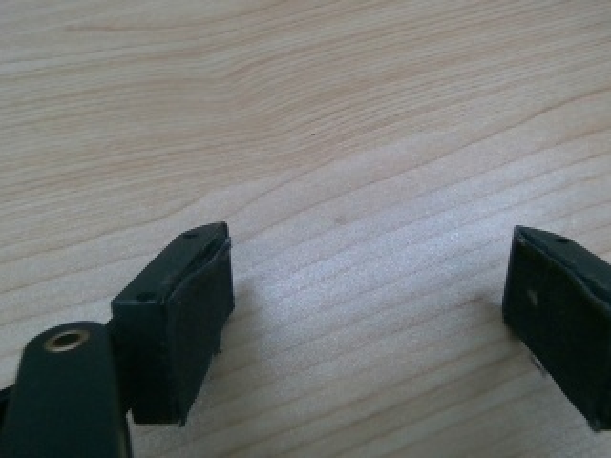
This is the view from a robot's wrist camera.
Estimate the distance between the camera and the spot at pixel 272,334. roughly 10.3cm
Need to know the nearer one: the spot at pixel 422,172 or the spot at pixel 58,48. the spot at pixel 422,172
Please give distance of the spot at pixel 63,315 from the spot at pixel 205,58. roughly 9.9cm
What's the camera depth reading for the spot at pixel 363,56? roughly 15.1cm
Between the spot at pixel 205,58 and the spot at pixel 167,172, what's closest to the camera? the spot at pixel 167,172
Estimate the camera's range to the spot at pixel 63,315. roughly 10.8cm
